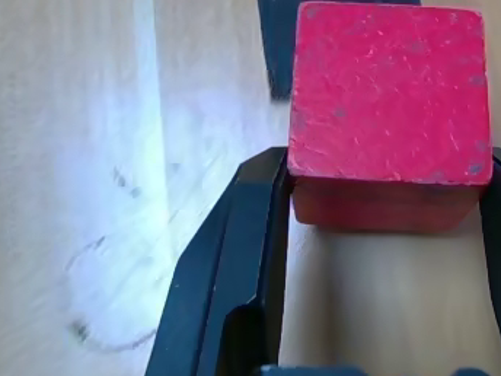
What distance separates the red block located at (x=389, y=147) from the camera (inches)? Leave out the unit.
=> 4.4
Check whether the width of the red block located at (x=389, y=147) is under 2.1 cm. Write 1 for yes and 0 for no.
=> 0
